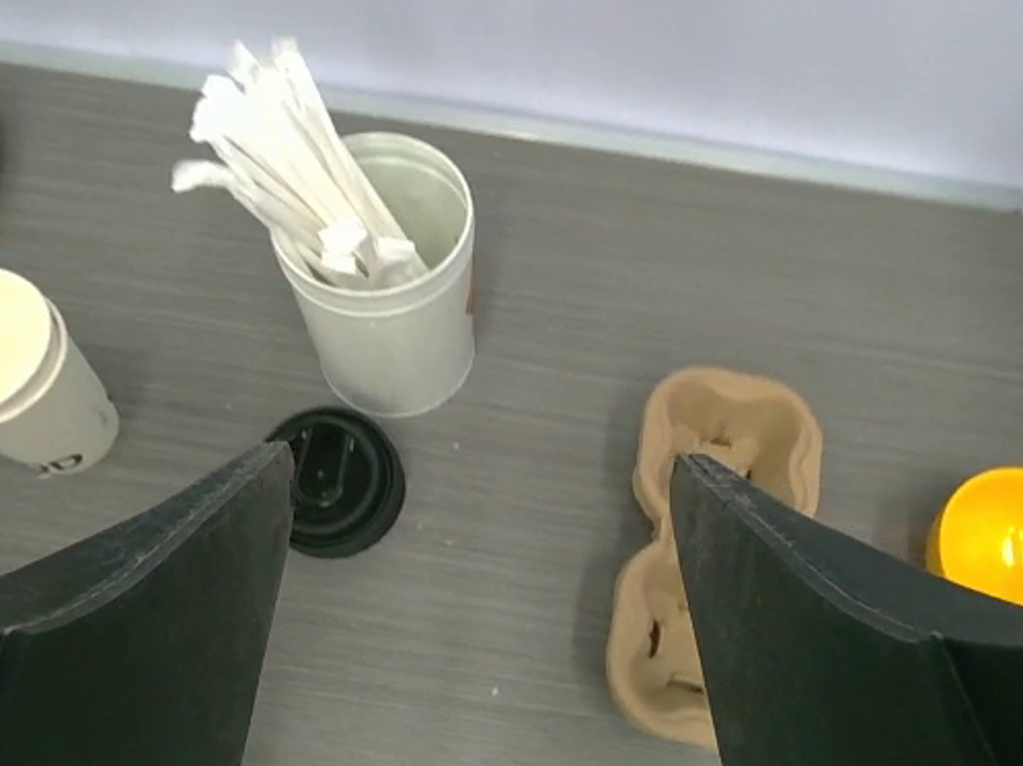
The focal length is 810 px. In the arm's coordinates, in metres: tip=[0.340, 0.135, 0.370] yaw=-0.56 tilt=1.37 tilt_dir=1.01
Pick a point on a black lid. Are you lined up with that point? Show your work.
Black lid: at (350, 483)
Going straight down, the gripper lands at: (479, 703)
Error right in the picture ≈ -0.077 m
Error up in the picture ≈ 0.115 m
Picture right, in the arm's axes = (cos(yaw), sin(yaw)) = (cos(-0.56), sin(-0.56)) = (0.847, -0.531)
Picture up, in the arm's axes = (-sin(yaw), cos(yaw)) = (0.531, 0.847)
Move = error right * picture right + error up * picture up = -0.077 * (0.847, -0.531) + 0.115 * (0.531, 0.847) = (-0.004, 0.138) m
Target = tip + move = (0.340, 0.135) + (-0.004, 0.138) = (0.336, 0.273) m
Length of the move = sqrt((-0.004)^2 + 0.138^2) = 0.138 m
Lined up (within 0.02 m)? 0.138 >= 0.02, so no
